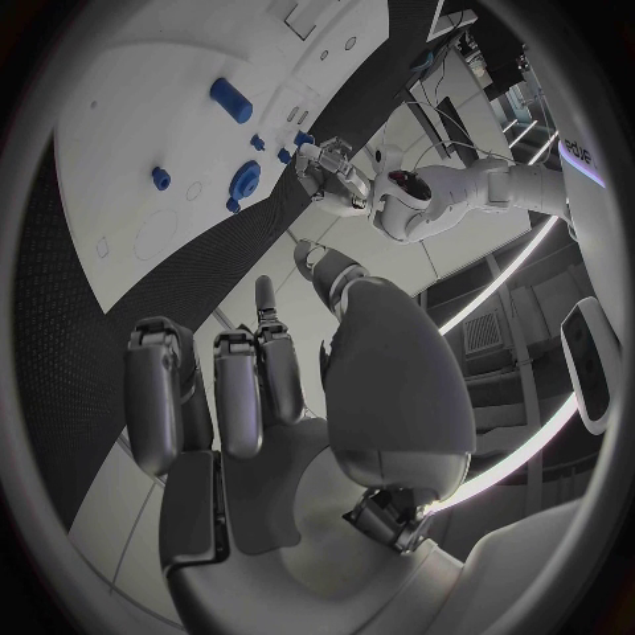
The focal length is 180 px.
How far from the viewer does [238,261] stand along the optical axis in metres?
0.642

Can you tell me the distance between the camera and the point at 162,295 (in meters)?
0.263

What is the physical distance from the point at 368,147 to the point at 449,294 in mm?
2323

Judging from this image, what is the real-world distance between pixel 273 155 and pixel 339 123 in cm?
28.4

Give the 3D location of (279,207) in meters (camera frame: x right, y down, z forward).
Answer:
(-0.118, -0.326, 0.603)

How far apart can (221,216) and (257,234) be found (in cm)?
34.9

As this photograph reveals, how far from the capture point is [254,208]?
16.18 inches

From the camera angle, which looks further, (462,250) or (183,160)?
(462,250)

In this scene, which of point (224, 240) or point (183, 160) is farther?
point (224, 240)

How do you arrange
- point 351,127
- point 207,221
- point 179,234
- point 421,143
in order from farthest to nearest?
1. point 421,143
2. point 351,127
3. point 207,221
4. point 179,234

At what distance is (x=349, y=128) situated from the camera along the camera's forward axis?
0.496 m

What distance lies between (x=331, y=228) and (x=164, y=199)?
152.2cm

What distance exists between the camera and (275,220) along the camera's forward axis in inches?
27.61

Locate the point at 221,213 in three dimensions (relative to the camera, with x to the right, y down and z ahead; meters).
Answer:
(-0.161, -0.148, 0.273)

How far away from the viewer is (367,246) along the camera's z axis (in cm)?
144.3

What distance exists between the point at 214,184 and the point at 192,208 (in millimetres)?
41

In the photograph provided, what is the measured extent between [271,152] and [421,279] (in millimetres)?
1527

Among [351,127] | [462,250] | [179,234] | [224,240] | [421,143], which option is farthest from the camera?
[462,250]

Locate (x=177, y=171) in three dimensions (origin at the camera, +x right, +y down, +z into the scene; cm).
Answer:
(-13.6, -11.9, 12.6)

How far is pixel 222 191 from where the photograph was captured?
0.749 feet

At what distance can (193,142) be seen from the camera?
0.385 feet

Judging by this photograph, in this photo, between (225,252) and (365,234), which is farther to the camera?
(365,234)

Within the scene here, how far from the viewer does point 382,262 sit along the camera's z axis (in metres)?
1.443
